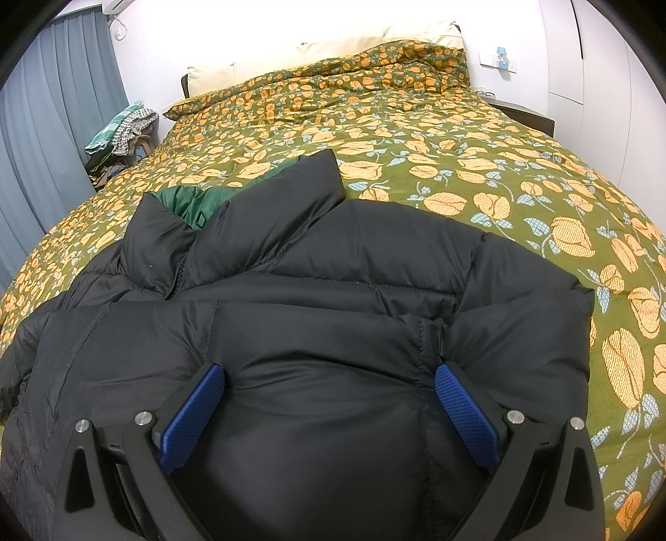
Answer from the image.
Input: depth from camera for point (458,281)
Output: 11.3 centimeters
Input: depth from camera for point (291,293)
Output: 13.0 centimeters
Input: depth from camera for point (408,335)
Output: 10.6 centimeters
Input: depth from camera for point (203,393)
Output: 8.4 centimeters
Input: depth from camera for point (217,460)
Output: 7.4 centimeters
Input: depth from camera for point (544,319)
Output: 8.6 centimeters
